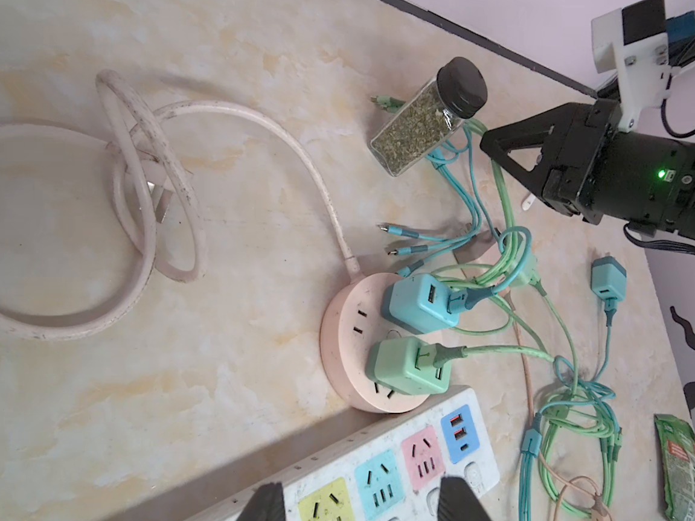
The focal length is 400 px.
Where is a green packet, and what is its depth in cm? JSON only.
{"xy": [685, 476], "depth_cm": 53.3}
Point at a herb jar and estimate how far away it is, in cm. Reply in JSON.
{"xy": [455, 93], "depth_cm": 30.6}
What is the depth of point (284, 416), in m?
0.281
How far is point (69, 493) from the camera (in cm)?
21.1
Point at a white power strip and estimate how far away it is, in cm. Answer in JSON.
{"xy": [362, 491], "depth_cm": 26.7}
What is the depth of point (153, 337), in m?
0.249
